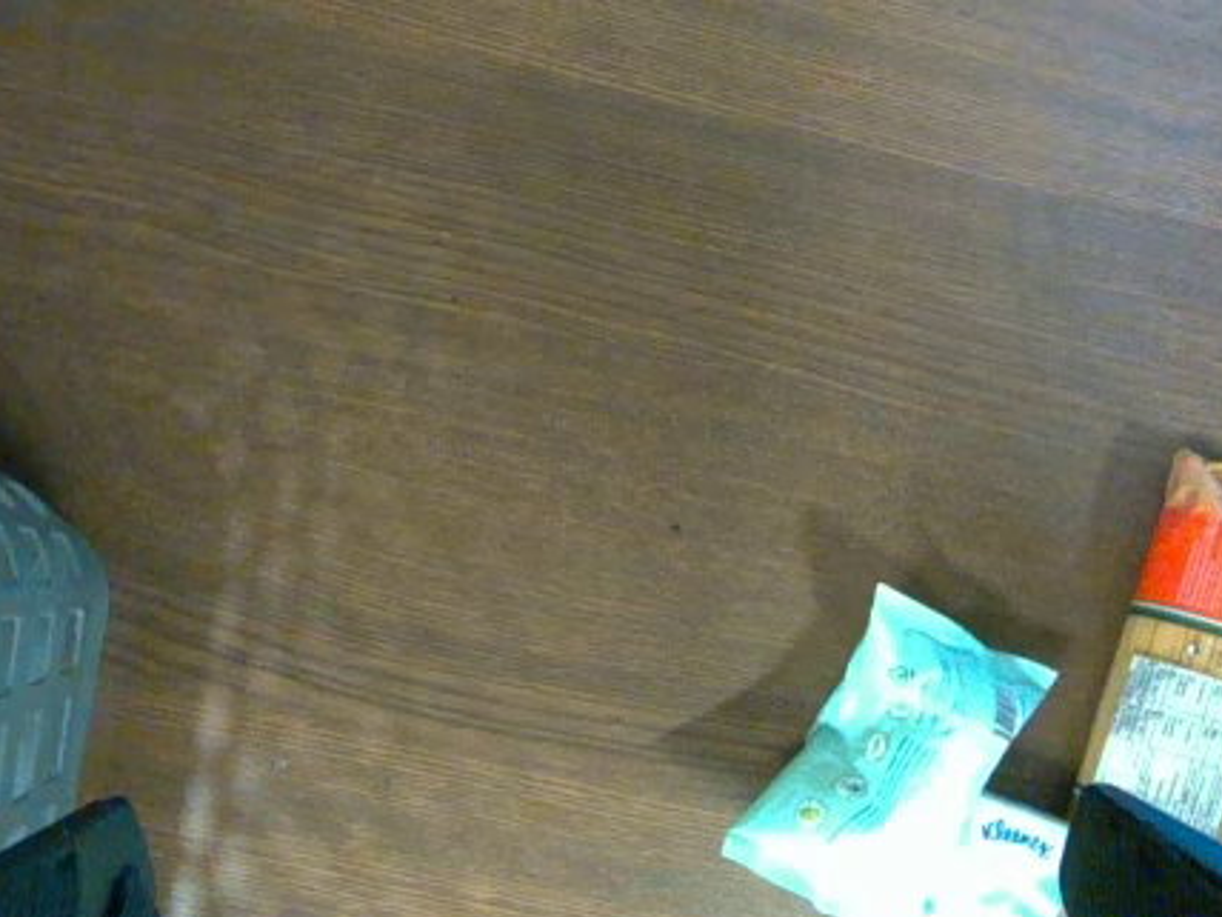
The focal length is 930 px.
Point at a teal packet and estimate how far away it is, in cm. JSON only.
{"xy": [849, 829], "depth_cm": 33.6}
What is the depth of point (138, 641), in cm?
36.5
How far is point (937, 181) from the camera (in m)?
0.395
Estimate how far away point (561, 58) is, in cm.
38.9
